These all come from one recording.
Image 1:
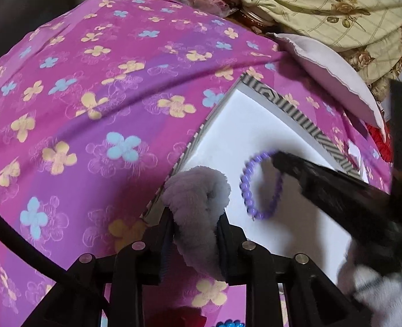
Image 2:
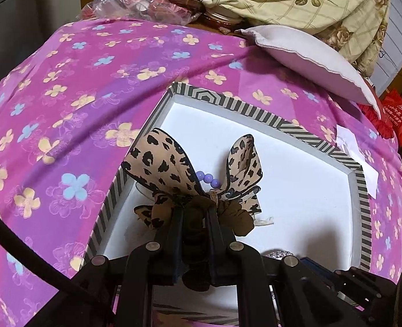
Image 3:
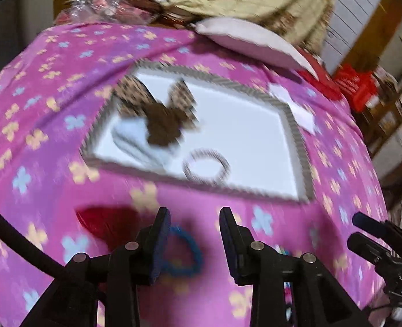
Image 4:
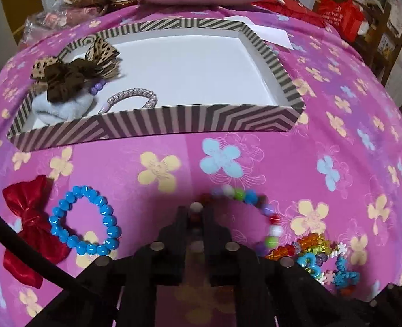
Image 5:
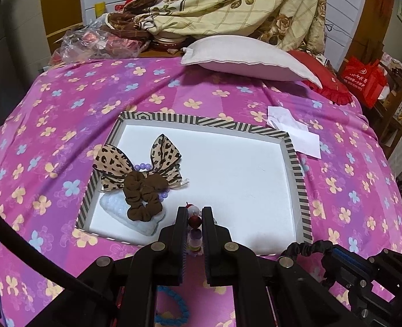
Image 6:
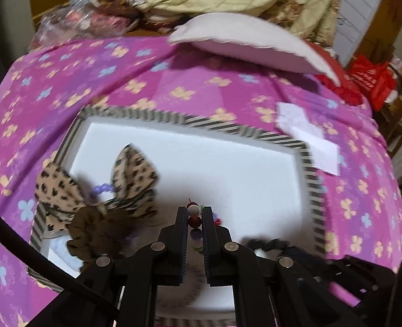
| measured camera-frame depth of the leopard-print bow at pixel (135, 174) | 6.9 in |
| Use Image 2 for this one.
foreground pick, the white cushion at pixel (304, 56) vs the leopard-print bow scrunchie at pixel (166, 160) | the leopard-print bow scrunchie |
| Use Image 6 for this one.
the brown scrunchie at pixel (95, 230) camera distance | 4.6 in |
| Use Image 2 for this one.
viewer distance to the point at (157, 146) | 4.5 in |
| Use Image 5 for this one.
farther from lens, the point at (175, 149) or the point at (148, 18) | the point at (148, 18) |
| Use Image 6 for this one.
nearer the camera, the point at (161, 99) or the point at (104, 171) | the point at (104, 171) |
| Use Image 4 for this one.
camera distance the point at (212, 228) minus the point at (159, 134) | -2.4 in |
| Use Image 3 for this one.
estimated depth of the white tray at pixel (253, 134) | 12.2 in |
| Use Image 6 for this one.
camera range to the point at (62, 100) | 9.7 in |
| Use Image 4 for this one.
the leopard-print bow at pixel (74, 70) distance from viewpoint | 5.4 in |
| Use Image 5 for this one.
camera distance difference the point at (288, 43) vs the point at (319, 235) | 17.8 in |
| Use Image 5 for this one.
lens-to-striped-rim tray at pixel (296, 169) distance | 11.1 in |
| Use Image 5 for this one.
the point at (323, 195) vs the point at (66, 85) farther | the point at (66, 85) |
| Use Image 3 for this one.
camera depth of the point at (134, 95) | 8.2 in |
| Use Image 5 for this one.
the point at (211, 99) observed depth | 16.3 in |
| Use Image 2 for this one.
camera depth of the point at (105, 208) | 4.8 in |
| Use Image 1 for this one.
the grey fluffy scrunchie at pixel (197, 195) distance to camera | 4.0 in |
